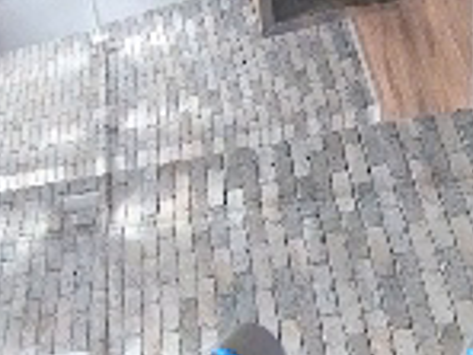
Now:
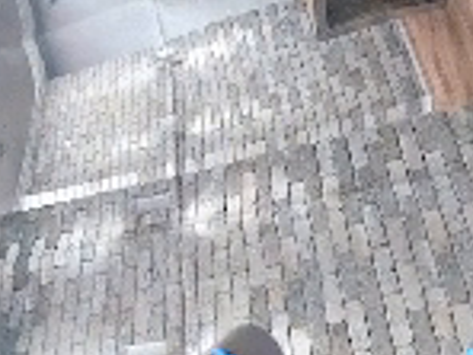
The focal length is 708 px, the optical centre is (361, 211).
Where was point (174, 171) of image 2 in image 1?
[104, 168]
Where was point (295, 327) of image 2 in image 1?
hidden
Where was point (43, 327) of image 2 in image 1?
out of view
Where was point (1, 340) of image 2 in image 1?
out of view
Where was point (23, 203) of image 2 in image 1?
out of view
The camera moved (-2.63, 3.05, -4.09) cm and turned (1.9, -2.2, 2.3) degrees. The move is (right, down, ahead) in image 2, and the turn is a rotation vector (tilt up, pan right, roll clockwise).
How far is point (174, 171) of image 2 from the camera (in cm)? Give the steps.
Match in image 1: (104, 168)
Lens distortion: small
Corrected for the turn = (104, 168) rotated by (-1.9, 2.2, -2.3) degrees = (134, 202)
Parallax in x = 134 - 174 = -40 px
Pixels from centre = 134 - 361 = -227 px
Depth = (focal length * move right - pixels from centre * move ahead) / parallax = (708 * (-2.63) - (-227) * (-4.09)) / (-40) = (-1862.04 - 928.43) / (-40) = -2790.47 / (-40) = 69.8 cm
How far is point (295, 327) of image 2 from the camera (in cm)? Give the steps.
Match in image 1: hidden, so can't triangulate
Estimated depth ≈ 62.4 cm
